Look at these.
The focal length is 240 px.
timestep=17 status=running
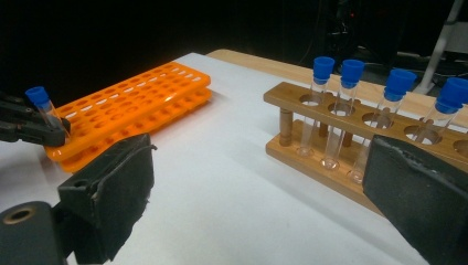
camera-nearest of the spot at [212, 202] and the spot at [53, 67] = the spot at [212, 202]
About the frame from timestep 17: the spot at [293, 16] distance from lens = 1413mm
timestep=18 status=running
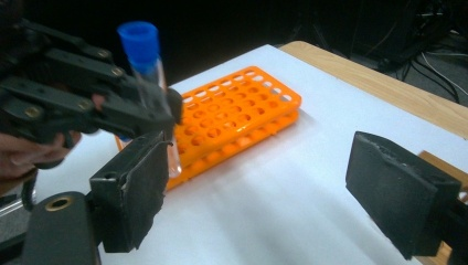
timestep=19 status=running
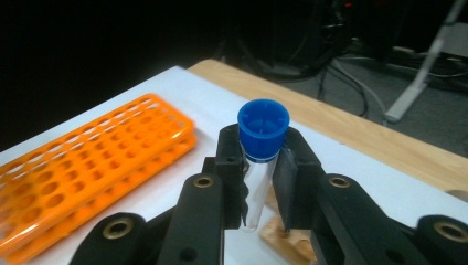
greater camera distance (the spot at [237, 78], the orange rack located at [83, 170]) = the spot at [237, 78]
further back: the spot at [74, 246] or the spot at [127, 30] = the spot at [127, 30]
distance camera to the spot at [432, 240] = 51mm
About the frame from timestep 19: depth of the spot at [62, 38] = 858mm
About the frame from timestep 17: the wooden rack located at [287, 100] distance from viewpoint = 235mm
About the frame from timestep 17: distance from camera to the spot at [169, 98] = 353mm
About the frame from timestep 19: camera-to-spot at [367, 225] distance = 52mm
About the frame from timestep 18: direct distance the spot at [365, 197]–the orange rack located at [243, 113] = 248mm
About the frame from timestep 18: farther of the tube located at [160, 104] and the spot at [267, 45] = the spot at [267, 45]
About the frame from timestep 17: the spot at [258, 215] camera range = 235mm
